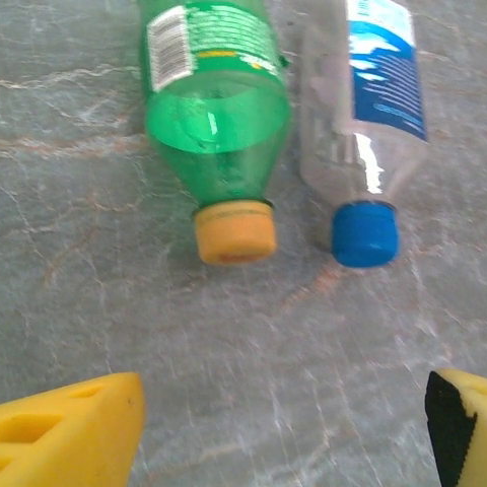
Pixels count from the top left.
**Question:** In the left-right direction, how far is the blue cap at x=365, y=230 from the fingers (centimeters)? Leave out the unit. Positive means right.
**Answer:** 4

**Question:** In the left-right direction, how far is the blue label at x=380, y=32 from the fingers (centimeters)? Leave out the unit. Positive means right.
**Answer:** 5

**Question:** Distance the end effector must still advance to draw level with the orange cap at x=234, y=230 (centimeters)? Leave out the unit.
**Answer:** 6

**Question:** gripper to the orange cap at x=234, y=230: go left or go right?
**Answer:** left

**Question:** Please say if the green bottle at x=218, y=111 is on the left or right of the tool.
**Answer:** left

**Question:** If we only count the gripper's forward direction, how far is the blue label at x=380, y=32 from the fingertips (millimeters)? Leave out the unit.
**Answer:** 154

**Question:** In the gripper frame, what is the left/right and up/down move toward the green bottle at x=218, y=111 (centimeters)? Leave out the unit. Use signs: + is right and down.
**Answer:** -2, -5

